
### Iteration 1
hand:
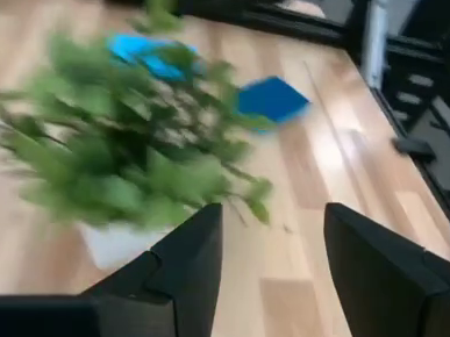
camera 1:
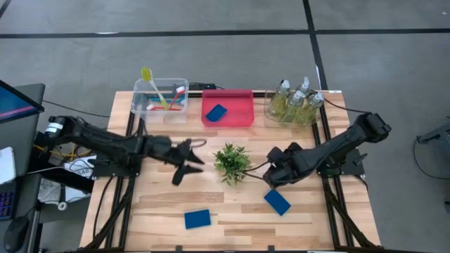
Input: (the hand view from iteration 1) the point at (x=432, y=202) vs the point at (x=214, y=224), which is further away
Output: The point at (x=432, y=202)
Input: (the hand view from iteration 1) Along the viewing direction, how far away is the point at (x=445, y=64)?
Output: 66.7 cm

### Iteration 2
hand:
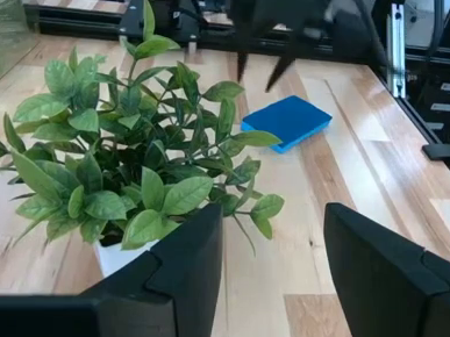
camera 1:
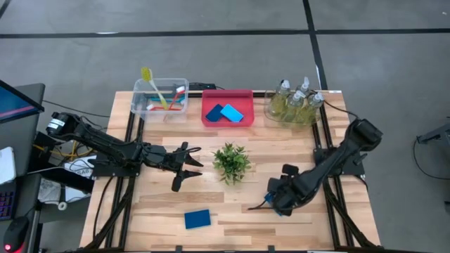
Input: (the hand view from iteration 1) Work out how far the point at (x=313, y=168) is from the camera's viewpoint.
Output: 39.9 cm
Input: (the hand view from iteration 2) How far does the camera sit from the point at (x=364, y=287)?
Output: 7.9 cm
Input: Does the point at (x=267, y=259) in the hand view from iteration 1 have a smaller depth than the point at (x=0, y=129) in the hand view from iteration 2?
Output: Yes
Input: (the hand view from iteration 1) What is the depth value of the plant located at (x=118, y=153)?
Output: 19.8 cm
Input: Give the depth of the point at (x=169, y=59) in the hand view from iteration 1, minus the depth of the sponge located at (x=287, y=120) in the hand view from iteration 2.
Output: -22.9 cm
